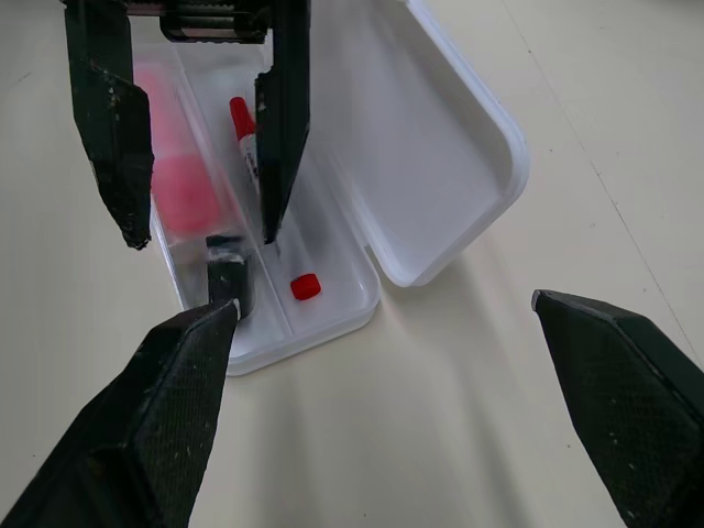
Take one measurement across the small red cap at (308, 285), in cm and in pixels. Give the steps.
Physical span ≈ 1.3 cm
Endpoints: (293, 293), (318, 281)
Apparent span = √((318 − 293)² + (293 − 281)²) = 28 px
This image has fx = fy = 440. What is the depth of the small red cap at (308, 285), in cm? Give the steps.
Distance from the camera = focal length × physical span ÷ apparent span = 440 × 1.3 ÷ 28 = 20.4 cm
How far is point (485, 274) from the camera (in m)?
0.230
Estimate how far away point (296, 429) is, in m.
0.178
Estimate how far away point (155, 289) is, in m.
0.193
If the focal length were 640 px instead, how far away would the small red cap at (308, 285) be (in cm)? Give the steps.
Distance from the camera = focal length × physical span ÷ apparent span = 640 × 1.3 ÷ 28 = 29.7 cm
